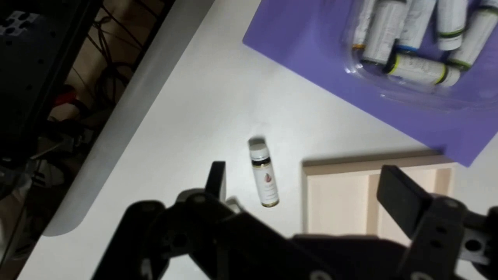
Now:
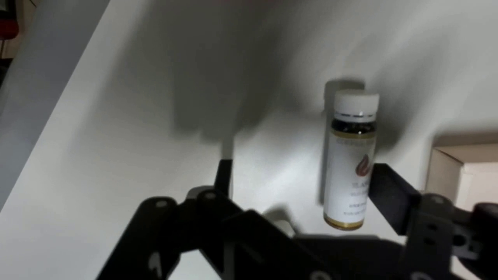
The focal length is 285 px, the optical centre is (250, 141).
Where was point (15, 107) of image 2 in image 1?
[105, 155]
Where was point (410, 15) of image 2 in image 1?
[282, 111]
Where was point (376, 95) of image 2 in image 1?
[265, 148]
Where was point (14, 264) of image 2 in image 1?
[98, 232]
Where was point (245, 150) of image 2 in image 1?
hidden
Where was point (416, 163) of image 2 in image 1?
[296, 174]
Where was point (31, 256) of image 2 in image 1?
[107, 227]
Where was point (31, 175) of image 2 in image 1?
[110, 187]
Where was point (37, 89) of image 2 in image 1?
[116, 147]
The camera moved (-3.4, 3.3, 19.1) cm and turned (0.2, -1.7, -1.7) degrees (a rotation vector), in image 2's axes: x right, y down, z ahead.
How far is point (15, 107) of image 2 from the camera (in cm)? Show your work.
In image 1: (105, 155)
Lens distortion: small
With the camera's turn undone = (105, 155) rotated by (-0.2, 1.7, 1.7) degrees = (115, 152)
Disparity in x = 115 − 15 = 100 px
Pixels from centre = 115 − 250 = -135 px
Depth = (focal length × move right − pixels from centre × move ahead) ÷ disparity = (285 × (-3.4) − (-135) × 19.1) ÷ 100 = (-969 − (-2578.5)) ÷ 100 = 1609.5 ÷ 100 = 16.1 cm
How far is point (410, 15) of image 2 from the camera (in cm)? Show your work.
In image 1: (282, 111)
Lens distortion: small
With the camera's turn undone = (282, 111) rotated by (-0.2, 1.7, 1.7) degrees = (291, 113)
Disparity in x = 291 − 410 = -119 px
Pixels from centre = 291 − 250 = 41 px
Depth = (focal length × move right − pixels from centre × move ahead) ÷ disparity = (285 × (-3.4) − 41 × 19.1) ÷ (-119) = (-969 − 783.1) ÷ (-119) = -1752.1 ÷ (-119) = 14.7 cm
